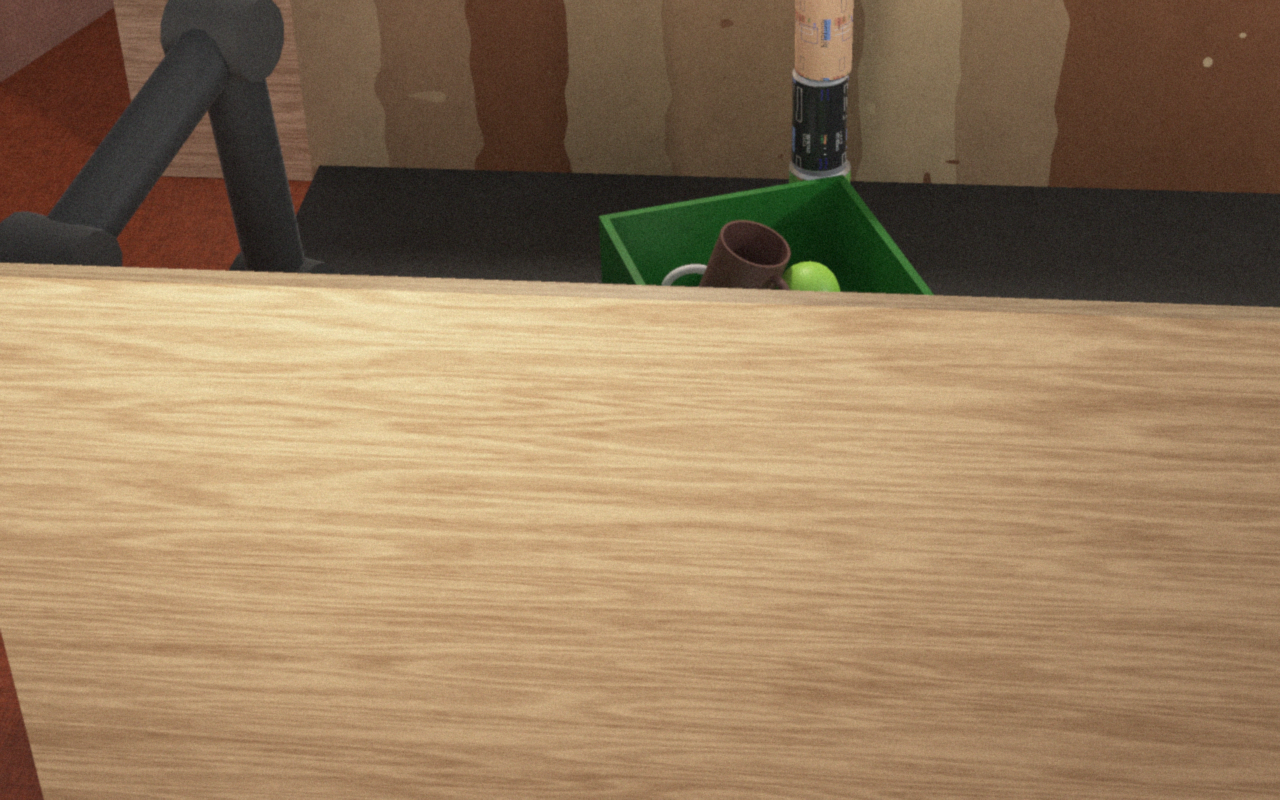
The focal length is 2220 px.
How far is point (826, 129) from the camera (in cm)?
261.6
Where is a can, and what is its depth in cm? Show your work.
Pixel: (819, 124)
Opposite edges: (792, 120), (846, 121)
Size in pixels = sqrt((846 - 792)^2 + (121 - 120)^2) = 54 px
Actual size ≈ 6.4 cm
Distance = focal length * actual size / size in pixels = 2220 * 6.4 / 54 = 263.1 cm
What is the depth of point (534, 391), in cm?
173.5
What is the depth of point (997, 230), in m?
2.747
